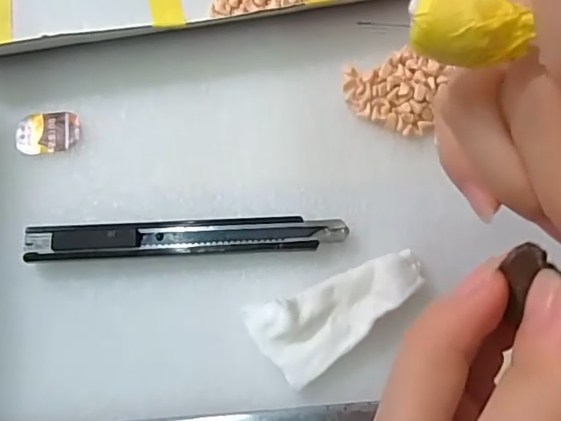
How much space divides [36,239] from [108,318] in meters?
0.04

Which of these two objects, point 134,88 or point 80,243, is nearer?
point 80,243

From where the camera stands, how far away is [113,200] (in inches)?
9.52

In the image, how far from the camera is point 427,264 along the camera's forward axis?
0.23 meters

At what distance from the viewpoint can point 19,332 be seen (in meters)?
0.22

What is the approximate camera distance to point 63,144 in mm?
253

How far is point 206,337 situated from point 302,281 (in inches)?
1.83

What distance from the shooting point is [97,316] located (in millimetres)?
228

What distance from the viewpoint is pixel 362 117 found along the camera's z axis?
0.26 metres

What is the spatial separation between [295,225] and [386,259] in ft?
0.14

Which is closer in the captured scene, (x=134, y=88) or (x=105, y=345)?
(x=105, y=345)

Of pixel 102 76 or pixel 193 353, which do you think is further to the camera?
pixel 102 76

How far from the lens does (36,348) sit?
0.22 metres

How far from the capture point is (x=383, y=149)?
25.5 cm

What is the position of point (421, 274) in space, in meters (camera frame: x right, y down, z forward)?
(0.060, 0.027, 0.231)

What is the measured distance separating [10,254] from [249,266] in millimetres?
104

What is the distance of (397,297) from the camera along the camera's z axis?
22.3 cm

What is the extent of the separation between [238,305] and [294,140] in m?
0.08

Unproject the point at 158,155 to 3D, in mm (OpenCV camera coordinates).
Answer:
(-56, -25, 249)

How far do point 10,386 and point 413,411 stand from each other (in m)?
0.17

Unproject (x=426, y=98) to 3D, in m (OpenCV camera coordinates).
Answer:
(0.068, -0.052, 0.251)
